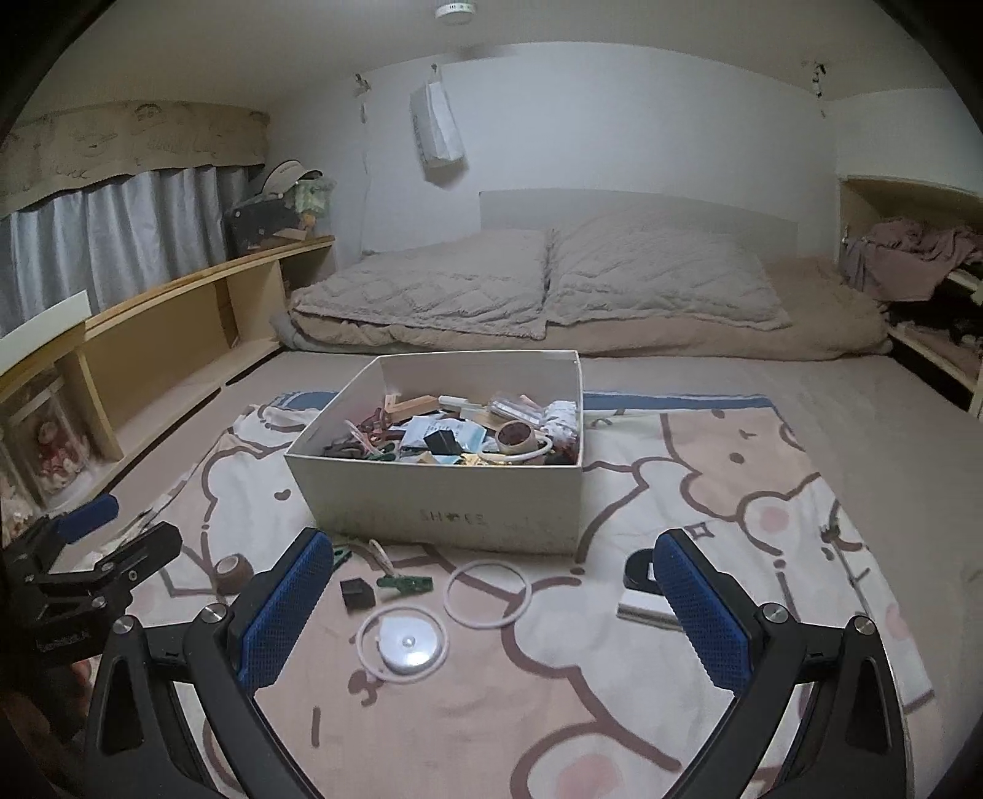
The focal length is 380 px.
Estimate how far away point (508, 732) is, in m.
0.20
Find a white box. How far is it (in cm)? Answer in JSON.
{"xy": [499, 509], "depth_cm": 33.4}
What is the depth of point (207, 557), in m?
0.34
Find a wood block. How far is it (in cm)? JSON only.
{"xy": [400, 412], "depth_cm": 50.7}
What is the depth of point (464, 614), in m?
0.30
